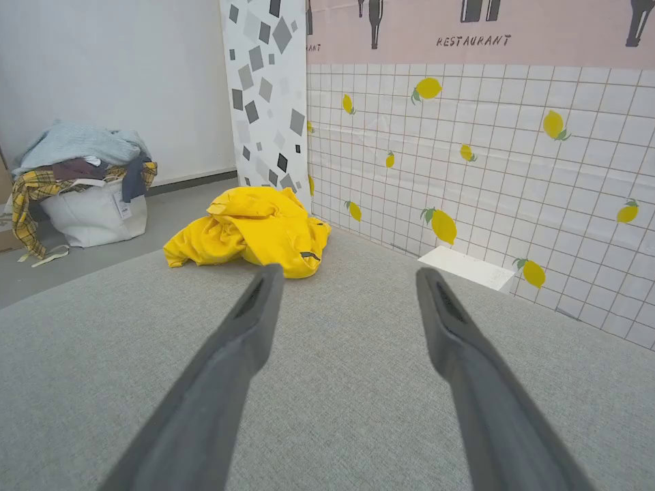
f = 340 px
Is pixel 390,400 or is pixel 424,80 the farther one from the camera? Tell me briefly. The farther one is pixel 424,80.
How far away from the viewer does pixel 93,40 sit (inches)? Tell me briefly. Close to 54.2 inches.
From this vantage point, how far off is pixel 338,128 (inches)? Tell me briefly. I'd say 43.4 inches.
